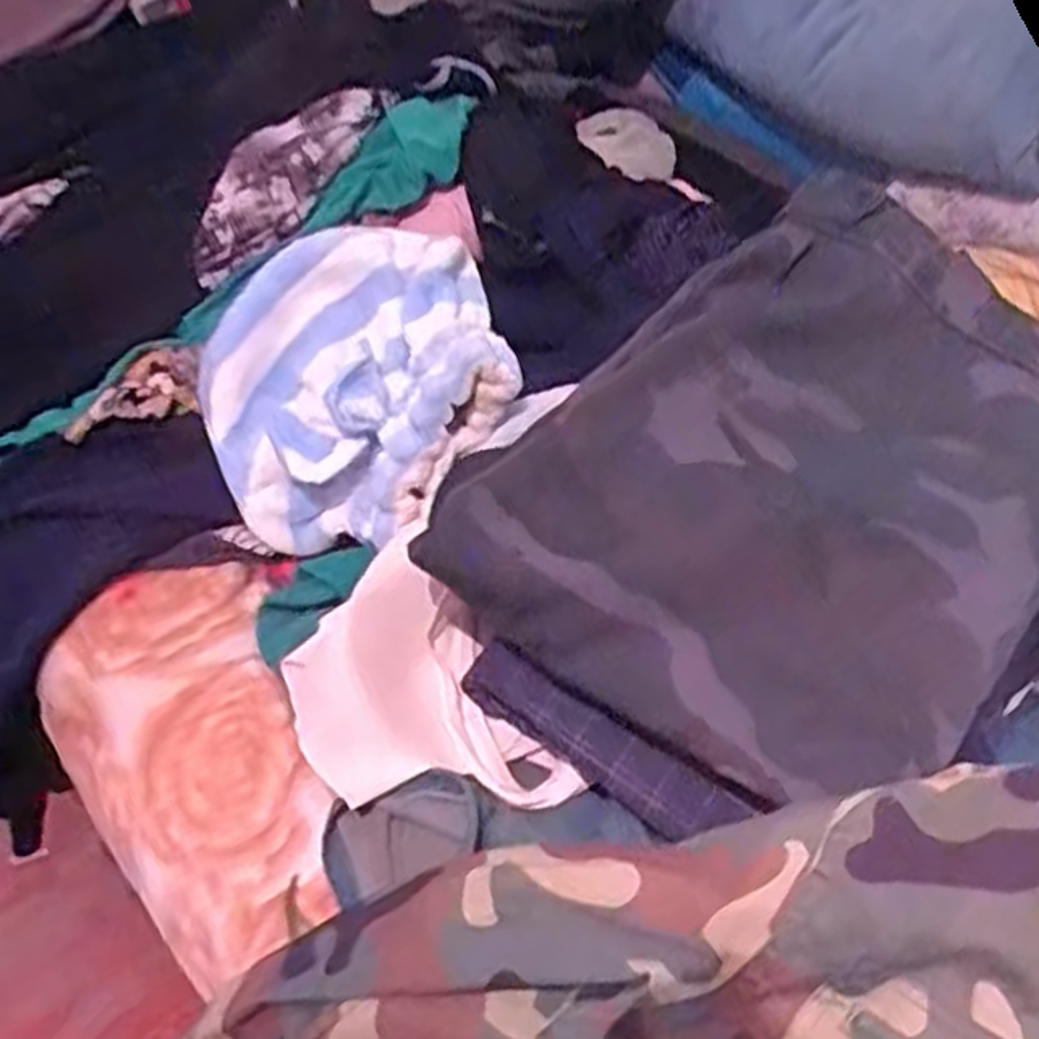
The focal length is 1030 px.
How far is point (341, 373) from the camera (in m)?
0.616
